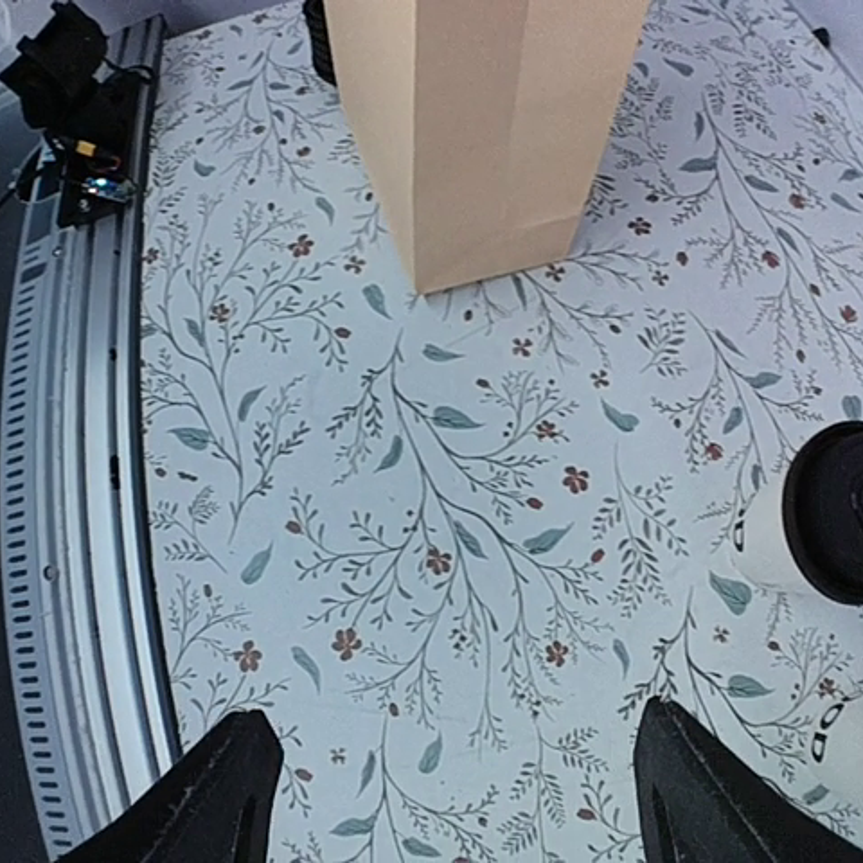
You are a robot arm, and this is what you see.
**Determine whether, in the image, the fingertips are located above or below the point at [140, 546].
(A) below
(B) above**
(A)

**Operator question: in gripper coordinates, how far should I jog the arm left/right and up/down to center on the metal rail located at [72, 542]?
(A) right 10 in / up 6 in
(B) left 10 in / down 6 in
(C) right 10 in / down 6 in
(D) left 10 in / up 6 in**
(B)

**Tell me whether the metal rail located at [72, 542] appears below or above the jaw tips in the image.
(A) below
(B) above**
(B)

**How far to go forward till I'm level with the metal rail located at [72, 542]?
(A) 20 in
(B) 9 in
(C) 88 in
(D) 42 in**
(B)

